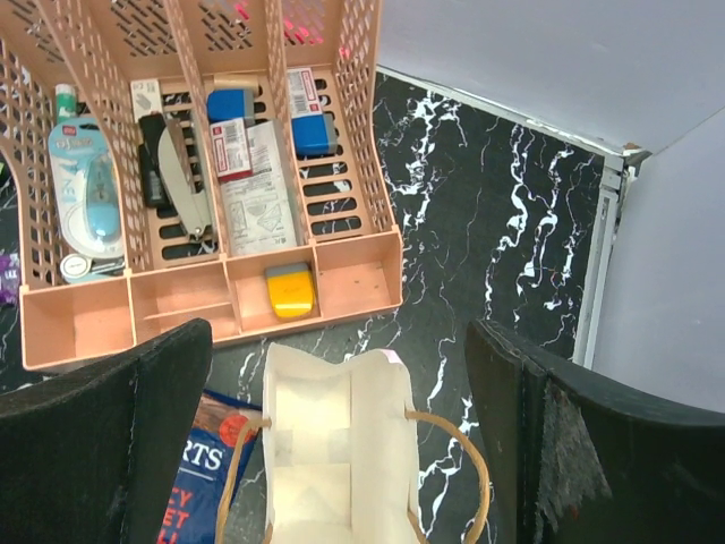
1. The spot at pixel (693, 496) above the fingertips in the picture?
no
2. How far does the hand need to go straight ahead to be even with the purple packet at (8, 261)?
20.4 centimeters
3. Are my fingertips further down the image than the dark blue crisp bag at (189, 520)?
no
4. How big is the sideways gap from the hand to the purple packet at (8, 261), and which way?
32.9 centimeters to the left
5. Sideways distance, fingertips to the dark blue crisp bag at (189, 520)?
15.0 centimeters to the left
